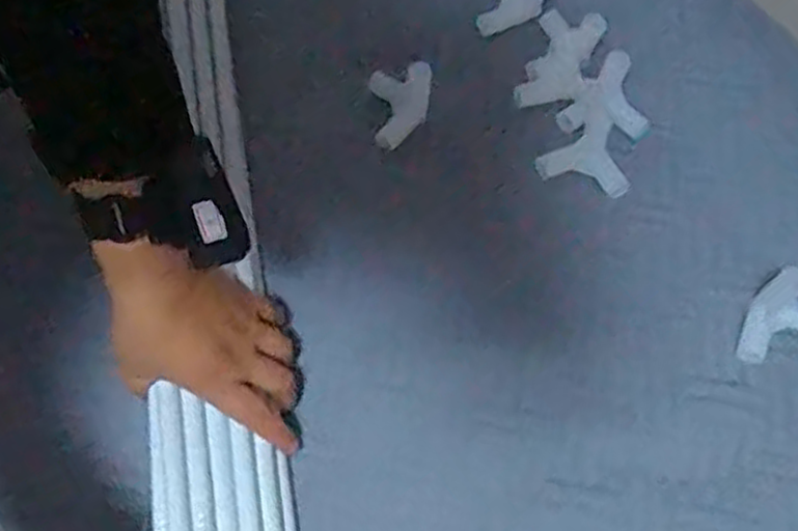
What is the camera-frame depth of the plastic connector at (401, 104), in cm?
64.3
